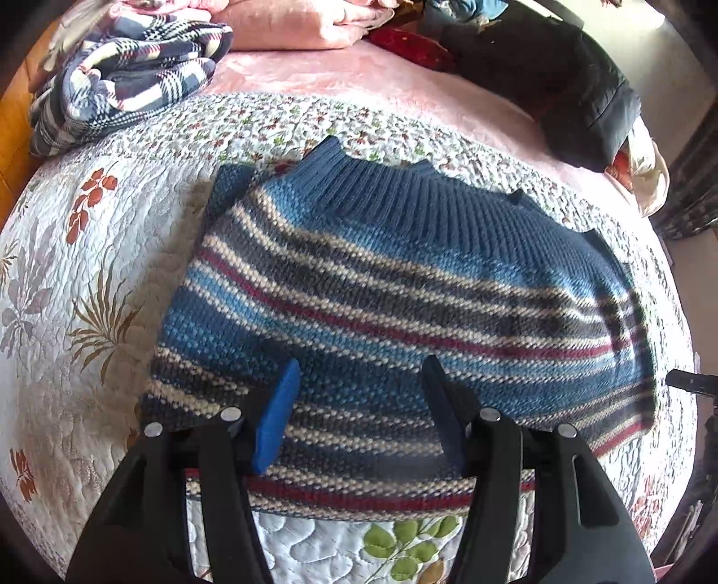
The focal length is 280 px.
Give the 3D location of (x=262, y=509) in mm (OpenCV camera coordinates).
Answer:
(-51, 111, 104)

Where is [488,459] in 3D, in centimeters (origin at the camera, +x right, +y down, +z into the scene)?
(3.4, 4.4, 5.9)

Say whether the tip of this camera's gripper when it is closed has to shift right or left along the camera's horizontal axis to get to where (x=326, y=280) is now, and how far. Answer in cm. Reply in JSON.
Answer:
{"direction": "left", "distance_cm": 2.1}

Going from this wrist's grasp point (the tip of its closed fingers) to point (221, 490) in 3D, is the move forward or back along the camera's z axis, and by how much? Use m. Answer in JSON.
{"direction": "back", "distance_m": 0.084}

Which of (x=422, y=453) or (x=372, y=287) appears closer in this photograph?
(x=422, y=453)

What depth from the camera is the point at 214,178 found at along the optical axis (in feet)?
0.69

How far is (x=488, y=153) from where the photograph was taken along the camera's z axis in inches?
12.51

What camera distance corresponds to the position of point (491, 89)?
1.561ft

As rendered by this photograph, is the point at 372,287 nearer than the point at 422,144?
Yes

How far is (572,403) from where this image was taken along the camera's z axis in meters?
0.15

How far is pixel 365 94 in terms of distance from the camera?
0.33m

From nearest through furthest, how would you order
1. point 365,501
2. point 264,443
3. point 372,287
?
point 264,443 < point 365,501 < point 372,287

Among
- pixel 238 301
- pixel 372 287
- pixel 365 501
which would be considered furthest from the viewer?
pixel 372 287

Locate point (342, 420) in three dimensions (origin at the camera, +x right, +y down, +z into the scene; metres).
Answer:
(-0.010, 0.065, 0.133)

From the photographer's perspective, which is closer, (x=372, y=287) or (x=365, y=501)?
(x=365, y=501)

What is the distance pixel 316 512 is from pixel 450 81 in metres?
0.71

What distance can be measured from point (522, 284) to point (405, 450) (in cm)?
14.2

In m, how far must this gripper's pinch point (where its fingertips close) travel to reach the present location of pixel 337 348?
0.02

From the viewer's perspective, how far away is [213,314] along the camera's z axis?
130 millimetres

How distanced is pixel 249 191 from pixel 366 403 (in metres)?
0.17

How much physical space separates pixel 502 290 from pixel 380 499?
15.6cm

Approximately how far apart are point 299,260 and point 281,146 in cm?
15.4

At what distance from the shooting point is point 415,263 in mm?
177

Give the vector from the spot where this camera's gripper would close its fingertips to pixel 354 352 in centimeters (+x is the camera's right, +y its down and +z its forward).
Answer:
(-0.4, -0.3, 1.9)

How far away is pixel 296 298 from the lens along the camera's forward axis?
0.16 metres

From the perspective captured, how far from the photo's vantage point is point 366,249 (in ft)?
0.58

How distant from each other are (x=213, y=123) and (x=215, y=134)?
27mm
